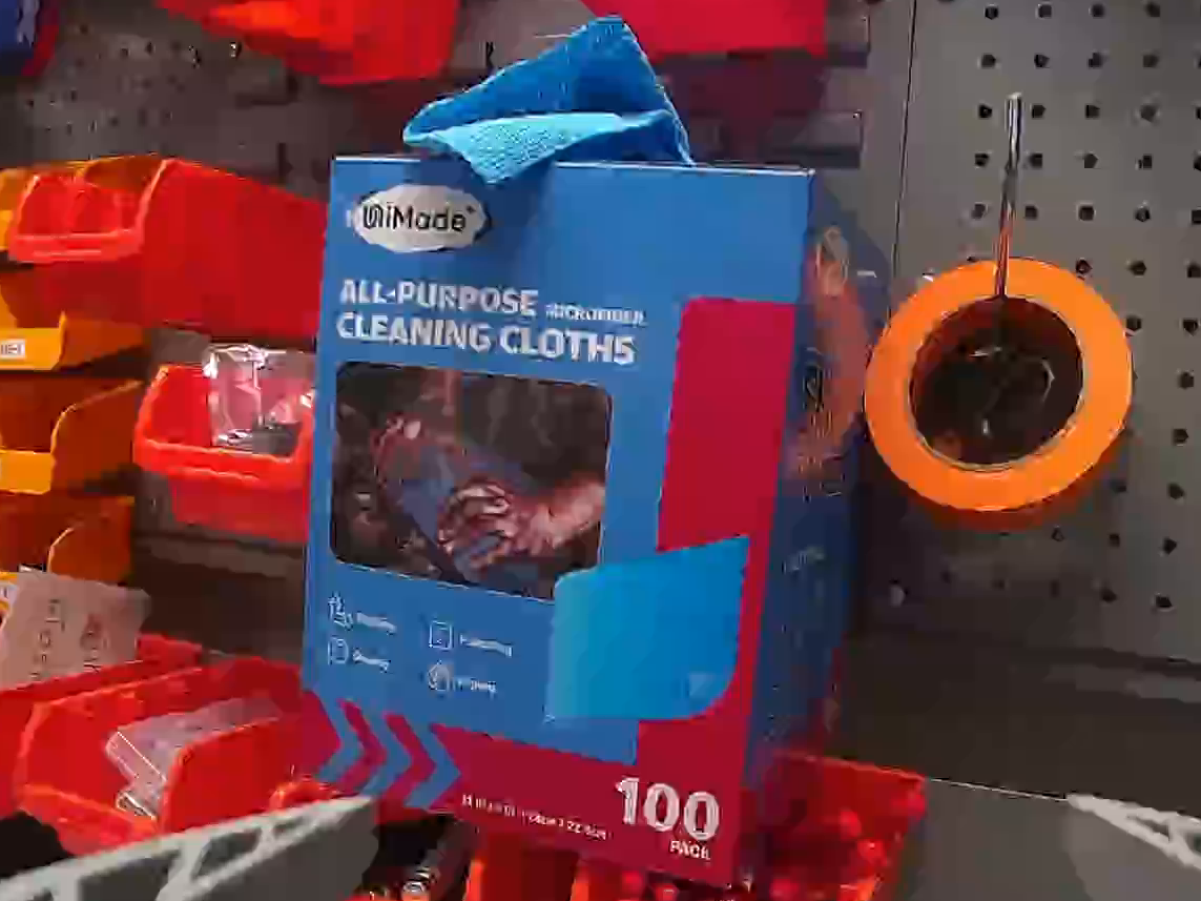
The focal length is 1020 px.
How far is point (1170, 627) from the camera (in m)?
0.46
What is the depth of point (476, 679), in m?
0.36
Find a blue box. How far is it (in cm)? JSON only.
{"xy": [585, 442], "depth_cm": 33.9}
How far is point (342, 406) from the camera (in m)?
0.37
